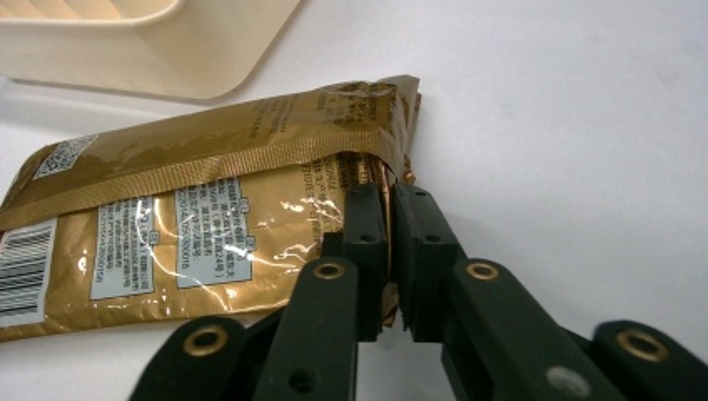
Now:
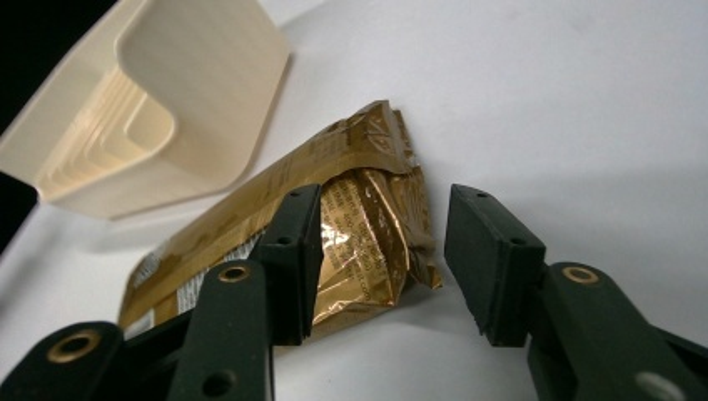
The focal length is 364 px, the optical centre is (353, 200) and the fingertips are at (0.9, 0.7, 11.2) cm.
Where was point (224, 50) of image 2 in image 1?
out of view
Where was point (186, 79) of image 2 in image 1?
out of view
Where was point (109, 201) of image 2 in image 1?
[25, 57]
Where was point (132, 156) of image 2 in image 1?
[98, 14]
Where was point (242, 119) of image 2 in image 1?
[255, 25]
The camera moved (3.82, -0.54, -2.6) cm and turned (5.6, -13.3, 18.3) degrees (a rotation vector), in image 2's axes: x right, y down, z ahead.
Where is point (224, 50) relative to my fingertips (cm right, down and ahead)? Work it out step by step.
Match in image 1: out of view, so can't triangulate
Estimated depth ≈ 20.7 cm
Right of the camera = (x − centre x) × depth / focal length = (224 − 353) × 20.7 / 364 = -7.3 cm
Down from the camera = (y − centre y) × depth / focal length = (50 − 200) × 20.7 / 364 = -8.5 cm
Offset = (right, down, depth) − fingertips = (-7.3, -8.5, 20.7) − (0.9, 0.7, 11.2) = (-8.2, -9.2, 9.5) cm
Between the fingers? no
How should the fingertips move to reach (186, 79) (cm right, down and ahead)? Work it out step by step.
Match in image 1: out of view, so can't triangulate
Estimated depth ≈ 18.3 cm
Right of the camera = (x − centre x) × depth / focal length = (186 − 353) × 18.3 / 364 = -8.4 cm
Down from the camera = (y − centre y) × depth / focal length = (79 − 200) × 18.3 / 364 = -6.1 cm
Offset = (right, down, depth) − fingertips = (-8.4, -6.1, 18.3) − (0.9, 0.7, 11.2) = (-9.3, -6.8, 7.1) cm
Between the fingers? no
